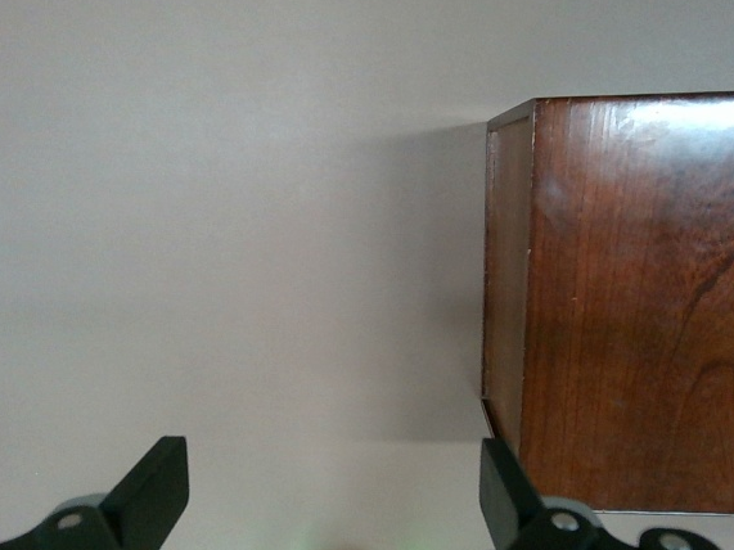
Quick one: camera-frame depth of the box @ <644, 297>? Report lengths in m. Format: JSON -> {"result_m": 0.386}
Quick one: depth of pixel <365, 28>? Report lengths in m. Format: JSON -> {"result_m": 0.557}
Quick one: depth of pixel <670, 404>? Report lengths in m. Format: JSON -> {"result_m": 0.403}
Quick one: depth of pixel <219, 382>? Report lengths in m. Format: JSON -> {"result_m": 0.663}
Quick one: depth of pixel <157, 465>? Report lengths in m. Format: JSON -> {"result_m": 0.129}
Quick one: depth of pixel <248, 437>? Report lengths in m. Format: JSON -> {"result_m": 0.677}
